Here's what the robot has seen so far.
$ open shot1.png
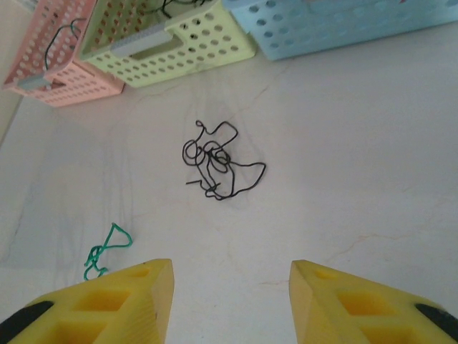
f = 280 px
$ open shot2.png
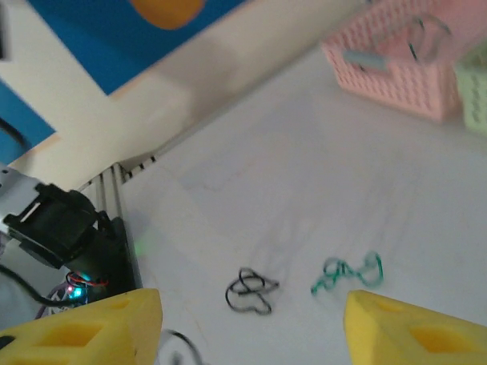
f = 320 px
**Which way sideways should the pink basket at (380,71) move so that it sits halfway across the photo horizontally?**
Left

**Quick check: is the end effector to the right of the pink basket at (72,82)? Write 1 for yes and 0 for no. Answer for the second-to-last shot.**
1

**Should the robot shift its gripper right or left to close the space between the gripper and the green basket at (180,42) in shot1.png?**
Left

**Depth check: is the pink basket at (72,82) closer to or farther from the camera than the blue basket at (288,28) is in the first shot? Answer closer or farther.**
Farther

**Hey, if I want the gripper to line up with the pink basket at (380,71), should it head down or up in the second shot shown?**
Up

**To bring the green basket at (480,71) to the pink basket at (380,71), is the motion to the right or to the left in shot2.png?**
Left

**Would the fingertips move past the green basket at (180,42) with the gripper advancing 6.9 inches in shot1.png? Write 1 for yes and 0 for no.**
0

